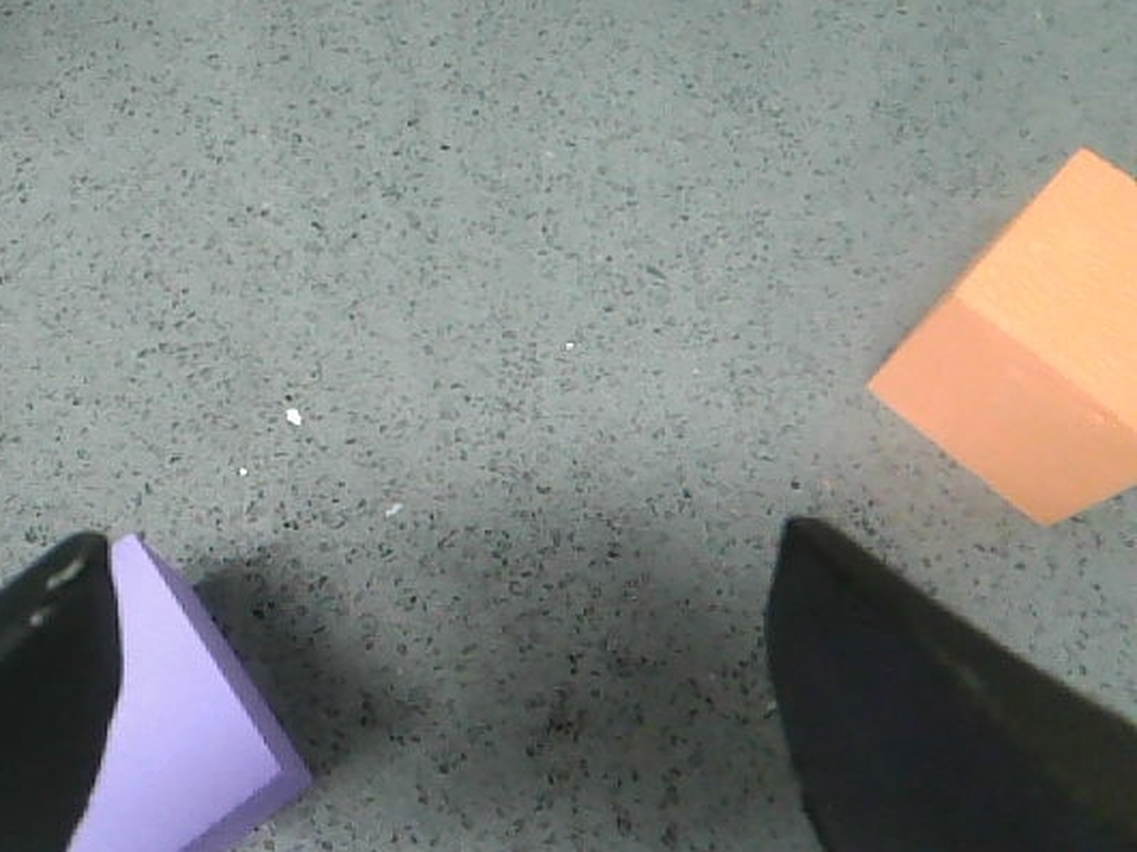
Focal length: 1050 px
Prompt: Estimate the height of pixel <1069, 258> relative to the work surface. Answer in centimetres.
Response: 6.3cm

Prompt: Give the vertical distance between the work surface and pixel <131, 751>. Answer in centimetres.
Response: 6.0cm

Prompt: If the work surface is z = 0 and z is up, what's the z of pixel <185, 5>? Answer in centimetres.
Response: 0.0cm

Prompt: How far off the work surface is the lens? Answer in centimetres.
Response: 28.8cm

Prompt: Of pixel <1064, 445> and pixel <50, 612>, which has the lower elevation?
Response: Pixel <1064, 445>

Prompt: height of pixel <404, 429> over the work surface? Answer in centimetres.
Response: 0.0cm

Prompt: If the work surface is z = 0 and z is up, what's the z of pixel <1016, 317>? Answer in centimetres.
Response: 6.2cm

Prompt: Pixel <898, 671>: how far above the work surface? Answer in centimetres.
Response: 20.2cm

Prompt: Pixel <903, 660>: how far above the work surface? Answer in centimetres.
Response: 20.3cm

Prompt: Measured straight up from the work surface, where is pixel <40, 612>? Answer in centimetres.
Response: 19.9cm

